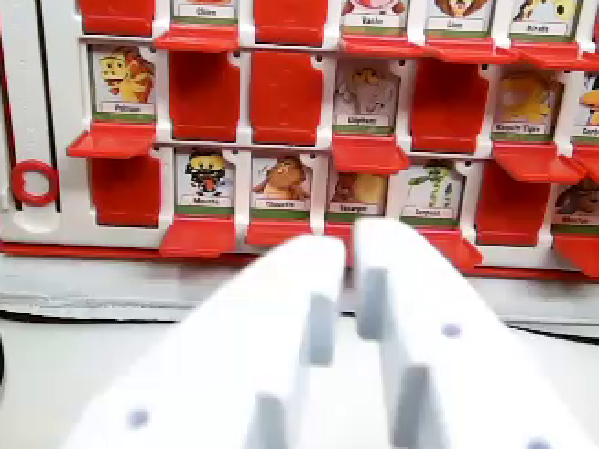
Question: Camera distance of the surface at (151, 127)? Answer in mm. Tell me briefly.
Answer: Approximately 249 mm.

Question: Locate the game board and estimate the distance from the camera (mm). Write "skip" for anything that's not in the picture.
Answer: (389, 33), 242 mm

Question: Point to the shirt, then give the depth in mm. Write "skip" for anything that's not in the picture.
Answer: skip

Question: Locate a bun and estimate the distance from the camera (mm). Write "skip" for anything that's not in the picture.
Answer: skip

